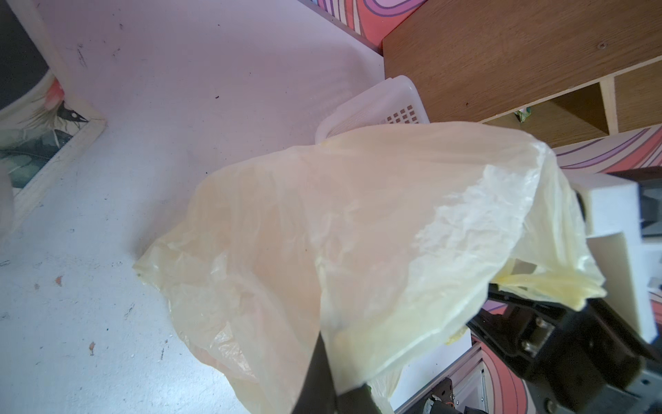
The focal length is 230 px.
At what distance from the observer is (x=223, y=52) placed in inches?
12.42

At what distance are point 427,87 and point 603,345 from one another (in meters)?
0.43

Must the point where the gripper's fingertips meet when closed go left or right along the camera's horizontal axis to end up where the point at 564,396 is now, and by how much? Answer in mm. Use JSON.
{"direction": "right", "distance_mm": 145}

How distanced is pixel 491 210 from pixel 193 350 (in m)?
0.31

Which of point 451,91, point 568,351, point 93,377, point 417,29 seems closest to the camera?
point 568,351

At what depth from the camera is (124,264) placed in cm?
23.1

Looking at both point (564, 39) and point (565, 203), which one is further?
point (564, 39)

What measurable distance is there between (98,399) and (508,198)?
0.35 meters

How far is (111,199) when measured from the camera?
23.0cm

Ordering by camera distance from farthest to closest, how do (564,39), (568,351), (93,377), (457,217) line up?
(564,39) > (93,377) > (568,351) > (457,217)

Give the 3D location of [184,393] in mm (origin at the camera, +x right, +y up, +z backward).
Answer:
(-160, -191, -249)

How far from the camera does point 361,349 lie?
0.241 ft

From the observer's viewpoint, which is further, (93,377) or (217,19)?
(217,19)

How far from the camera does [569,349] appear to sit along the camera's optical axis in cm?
15.5

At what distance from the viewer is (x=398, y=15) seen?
1.620ft

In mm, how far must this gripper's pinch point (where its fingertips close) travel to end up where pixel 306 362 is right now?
104

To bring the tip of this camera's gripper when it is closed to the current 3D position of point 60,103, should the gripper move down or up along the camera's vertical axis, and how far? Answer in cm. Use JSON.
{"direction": "up", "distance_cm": 12.7}

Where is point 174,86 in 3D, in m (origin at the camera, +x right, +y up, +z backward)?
(-0.189, 0.129, -0.274)

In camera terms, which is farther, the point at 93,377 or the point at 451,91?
the point at 451,91

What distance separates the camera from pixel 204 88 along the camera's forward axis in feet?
0.97

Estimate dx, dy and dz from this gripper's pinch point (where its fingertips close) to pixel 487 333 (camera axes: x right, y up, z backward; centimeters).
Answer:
(11.9, -4.3, -8.4)

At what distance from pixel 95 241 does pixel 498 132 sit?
327 mm

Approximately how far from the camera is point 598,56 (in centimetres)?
28.1

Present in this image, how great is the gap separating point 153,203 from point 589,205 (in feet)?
1.17

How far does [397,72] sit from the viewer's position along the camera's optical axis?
51.7 cm

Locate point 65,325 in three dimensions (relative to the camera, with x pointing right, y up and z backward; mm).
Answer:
(-235, -100, -203)

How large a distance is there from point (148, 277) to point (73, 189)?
0.329ft
